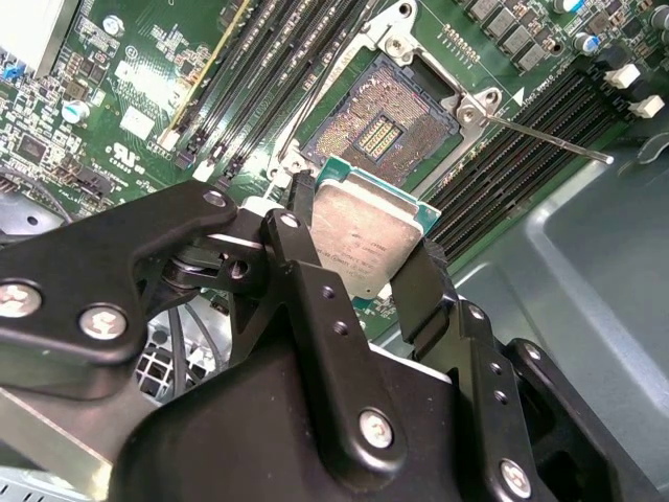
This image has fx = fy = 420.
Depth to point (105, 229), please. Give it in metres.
0.081
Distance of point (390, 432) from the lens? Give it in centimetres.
6.5
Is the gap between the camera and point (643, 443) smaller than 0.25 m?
Yep.
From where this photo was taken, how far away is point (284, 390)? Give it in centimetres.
7.1
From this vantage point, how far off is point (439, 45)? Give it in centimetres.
17.9
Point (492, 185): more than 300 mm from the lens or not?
Nope.
